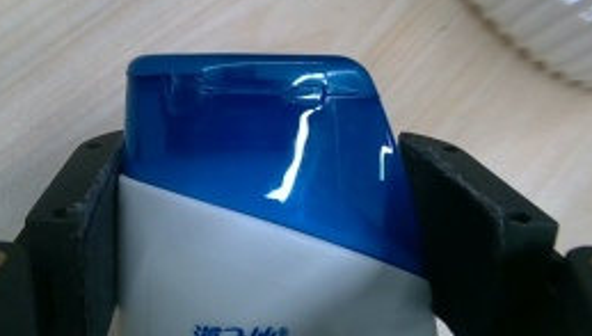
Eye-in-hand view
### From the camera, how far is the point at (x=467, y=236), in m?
0.084 metres.

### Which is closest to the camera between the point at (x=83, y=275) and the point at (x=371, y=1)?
The point at (x=83, y=275).

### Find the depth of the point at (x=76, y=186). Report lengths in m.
0.074 metres.

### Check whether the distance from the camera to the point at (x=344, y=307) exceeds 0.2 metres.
No.

